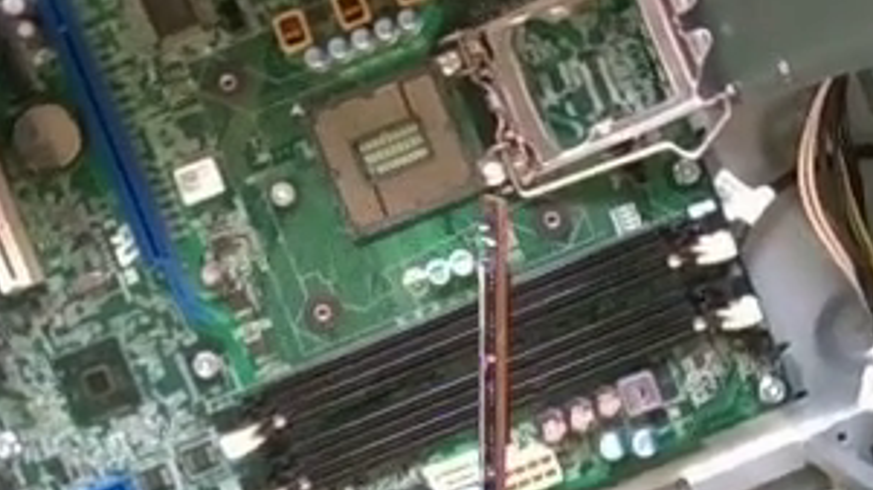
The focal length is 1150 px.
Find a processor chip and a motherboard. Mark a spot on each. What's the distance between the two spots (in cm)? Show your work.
Processor chip: pixel (398, 160), depth ≈ 34.6 cm
Motherboard: pixel (160, 126), depth ≈ 34.7 cm
Offset across the image ≈ 7.3 cm
Depth offset = 34.7 - 34.6 = 0.1 cm
Distance = √(offset across the image² + depth offset²) = √(7.3² + 0.1²) = 7.3 cm
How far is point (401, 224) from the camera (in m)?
0.347
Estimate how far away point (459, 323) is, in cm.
34.5
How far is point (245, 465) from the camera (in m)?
0.348
